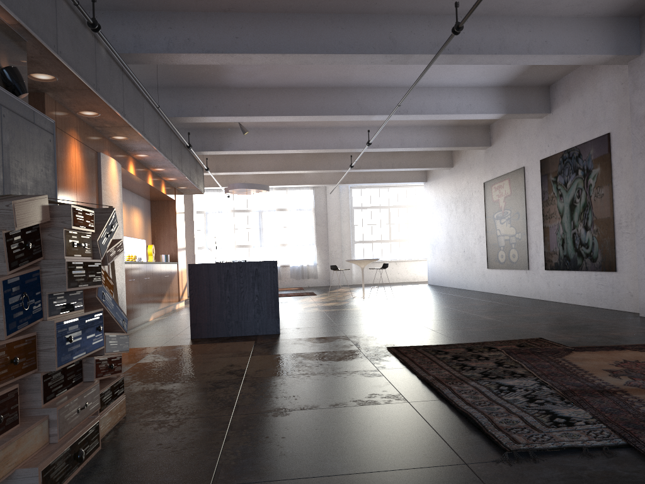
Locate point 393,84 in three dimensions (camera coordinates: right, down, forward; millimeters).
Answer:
(820, -2969, 9744)

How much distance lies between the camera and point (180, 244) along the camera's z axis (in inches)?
507

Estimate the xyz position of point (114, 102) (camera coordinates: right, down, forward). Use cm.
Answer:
(-260, -170, 627)

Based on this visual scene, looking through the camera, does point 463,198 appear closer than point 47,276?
No

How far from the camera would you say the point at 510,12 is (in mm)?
7065

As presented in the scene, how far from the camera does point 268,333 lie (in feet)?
23.9

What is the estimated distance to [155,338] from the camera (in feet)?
24.2

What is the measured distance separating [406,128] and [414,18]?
5930 mm

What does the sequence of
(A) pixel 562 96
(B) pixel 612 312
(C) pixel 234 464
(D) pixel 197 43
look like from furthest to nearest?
(A) pixel 562 96
(B) pixel 612 312
(D) pixel 197 43
(C) pixel 234 464

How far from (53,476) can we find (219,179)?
16354 millimetres

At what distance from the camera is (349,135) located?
1275cm

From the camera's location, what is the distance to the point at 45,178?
4298 mm

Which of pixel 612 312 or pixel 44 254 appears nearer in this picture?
pixel 44 254

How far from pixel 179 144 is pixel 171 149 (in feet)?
2.69

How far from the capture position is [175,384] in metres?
4.38

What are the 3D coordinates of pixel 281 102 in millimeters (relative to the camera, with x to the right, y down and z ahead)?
(-1129, -2628, 9663)

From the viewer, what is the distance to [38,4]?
4.29 m

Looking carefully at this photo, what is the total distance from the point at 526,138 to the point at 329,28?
5.86 metres

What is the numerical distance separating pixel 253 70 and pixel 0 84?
527 cm

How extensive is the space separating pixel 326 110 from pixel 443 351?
5776mm

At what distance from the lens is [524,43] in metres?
7.17

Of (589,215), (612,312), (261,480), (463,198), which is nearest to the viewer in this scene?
(261,480)

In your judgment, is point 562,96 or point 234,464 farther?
point 562,96
